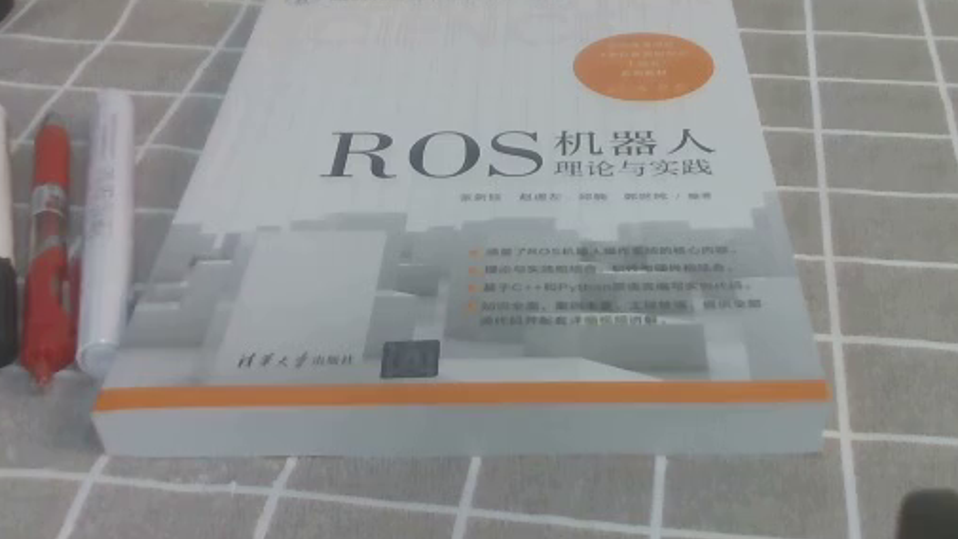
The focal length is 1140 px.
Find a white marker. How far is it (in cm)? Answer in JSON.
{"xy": [110, 162], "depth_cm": 38.3}
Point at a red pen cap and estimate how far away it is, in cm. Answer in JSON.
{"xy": [52, 158], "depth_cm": 39.0}
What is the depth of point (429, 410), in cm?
28.8
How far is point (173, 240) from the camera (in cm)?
34.1
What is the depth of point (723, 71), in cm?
41.7
